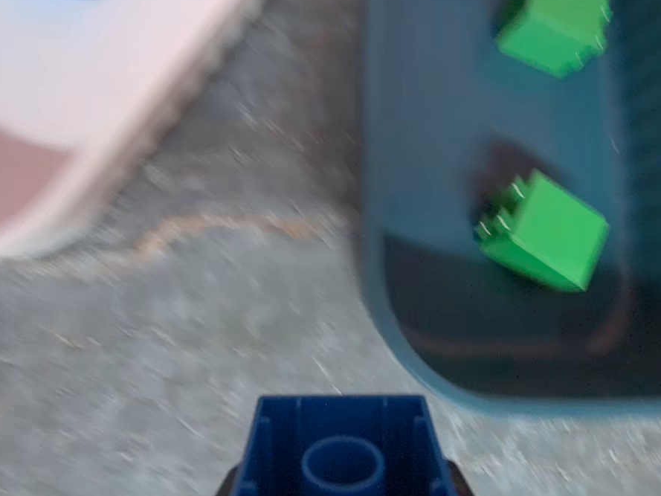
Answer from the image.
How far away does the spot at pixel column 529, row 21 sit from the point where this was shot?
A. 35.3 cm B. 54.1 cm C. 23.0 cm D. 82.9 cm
C

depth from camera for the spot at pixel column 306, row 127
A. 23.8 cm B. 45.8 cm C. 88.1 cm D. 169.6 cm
A

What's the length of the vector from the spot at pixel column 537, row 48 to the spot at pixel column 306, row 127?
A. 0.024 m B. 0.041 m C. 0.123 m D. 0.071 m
C

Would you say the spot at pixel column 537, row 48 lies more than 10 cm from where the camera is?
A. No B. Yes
B

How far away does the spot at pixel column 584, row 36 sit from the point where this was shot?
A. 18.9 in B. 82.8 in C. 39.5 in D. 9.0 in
D

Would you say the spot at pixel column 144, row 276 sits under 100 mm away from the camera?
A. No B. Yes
A

